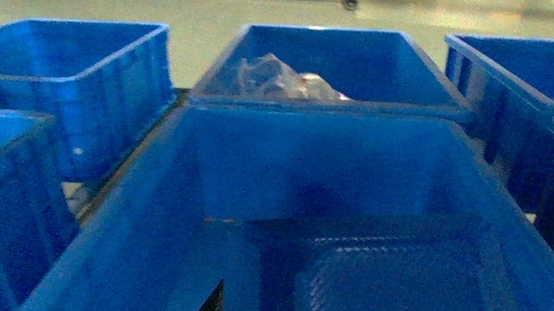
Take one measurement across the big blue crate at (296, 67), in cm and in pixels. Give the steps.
Real span ~ 34.7 cm
Opposite edges: (215, 62), (445, 78)
Span in pixels = sqrt((445 - 215)**2 + (78 - 62)**2) = 231 px
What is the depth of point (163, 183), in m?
0.410
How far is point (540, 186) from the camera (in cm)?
56.0
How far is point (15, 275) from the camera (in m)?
0.415
